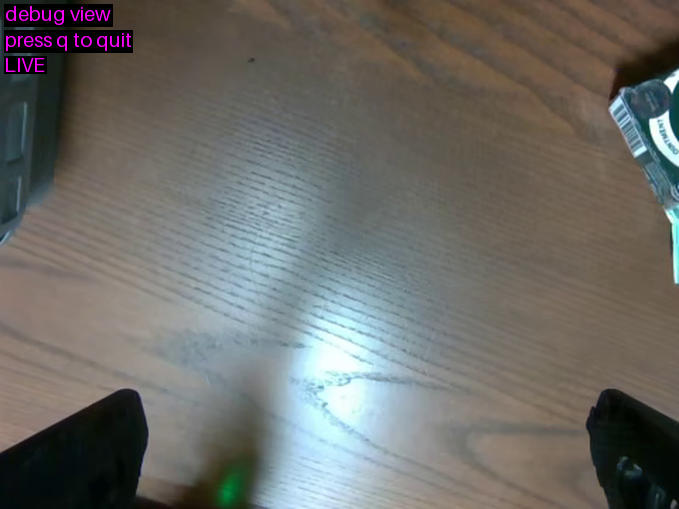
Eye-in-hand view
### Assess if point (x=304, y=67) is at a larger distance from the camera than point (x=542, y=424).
no

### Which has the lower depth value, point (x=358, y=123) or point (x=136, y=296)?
point (x=358, y=123)

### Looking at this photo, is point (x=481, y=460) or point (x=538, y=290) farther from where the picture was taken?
point (x=481, y=460)

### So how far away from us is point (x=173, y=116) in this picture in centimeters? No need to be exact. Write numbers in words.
twenty-six centimetres

